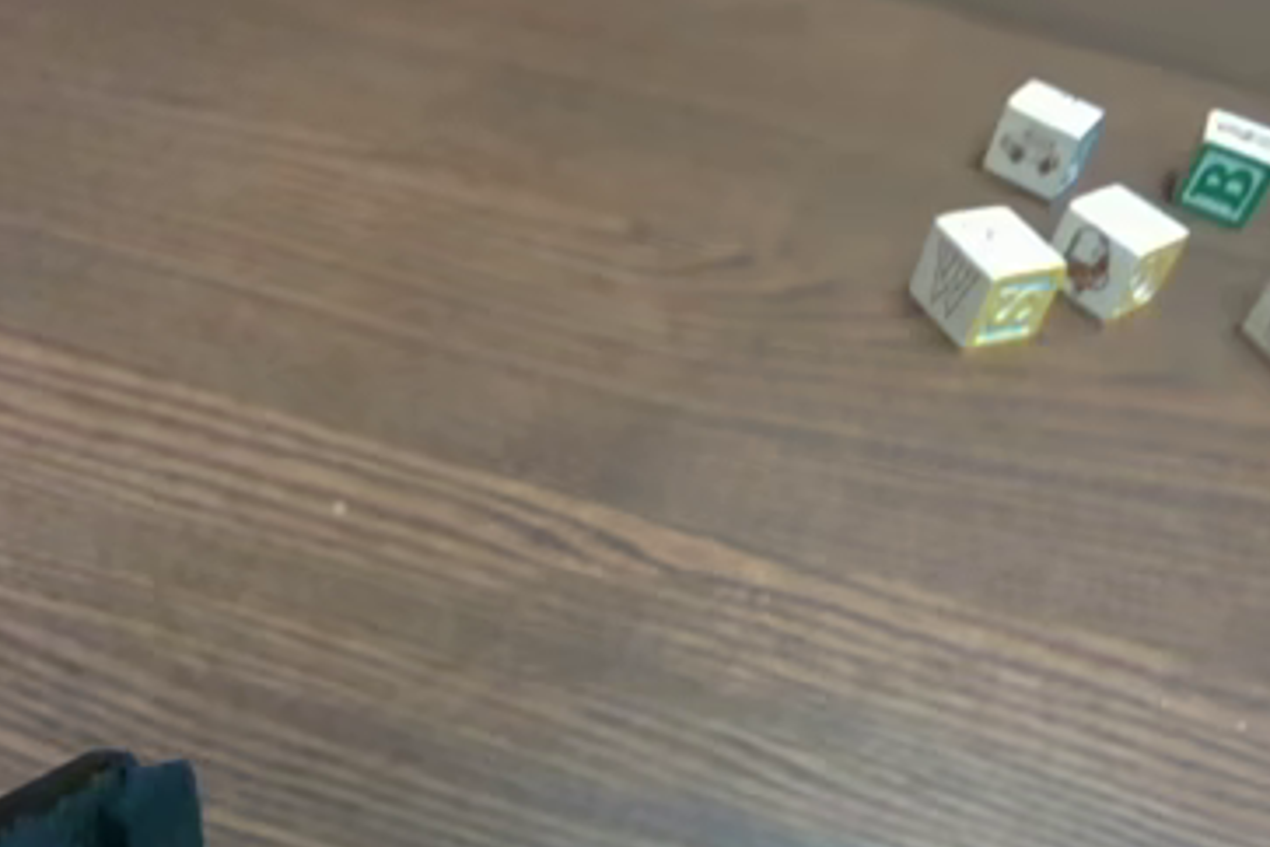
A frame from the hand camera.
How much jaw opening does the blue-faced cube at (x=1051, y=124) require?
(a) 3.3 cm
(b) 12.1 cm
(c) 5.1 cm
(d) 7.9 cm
a
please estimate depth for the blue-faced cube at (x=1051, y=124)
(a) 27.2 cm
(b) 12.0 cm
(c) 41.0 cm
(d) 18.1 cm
c
